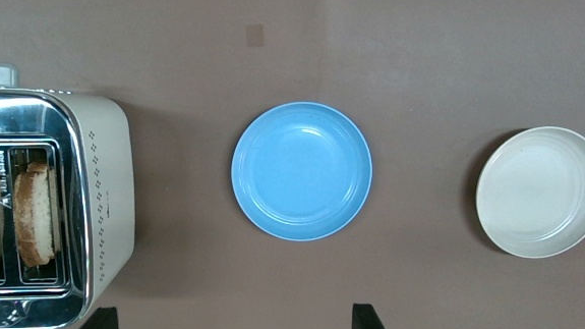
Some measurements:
Operator: The toaster lands on which side, left or right, if the image is flipped top-to-bottom?
Robot: left
Operator: Which of the gripper's sides, left or right, faces the toaster from the wrist camera's view?
Robot: left
